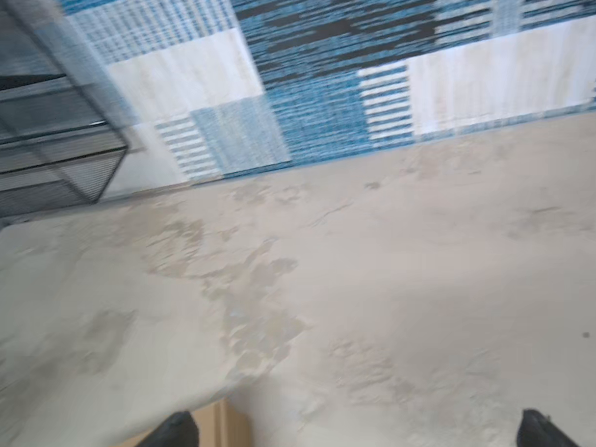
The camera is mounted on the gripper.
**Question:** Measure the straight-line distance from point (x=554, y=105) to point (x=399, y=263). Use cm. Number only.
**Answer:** 34.3

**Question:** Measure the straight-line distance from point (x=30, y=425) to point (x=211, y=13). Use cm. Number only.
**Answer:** 50.0

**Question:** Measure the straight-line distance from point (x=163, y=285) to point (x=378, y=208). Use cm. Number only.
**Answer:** 30.6

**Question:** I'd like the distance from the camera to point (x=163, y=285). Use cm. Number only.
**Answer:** 48.2

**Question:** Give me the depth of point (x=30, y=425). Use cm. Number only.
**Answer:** 40.5

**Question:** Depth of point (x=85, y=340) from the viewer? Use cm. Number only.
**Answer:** 46.5

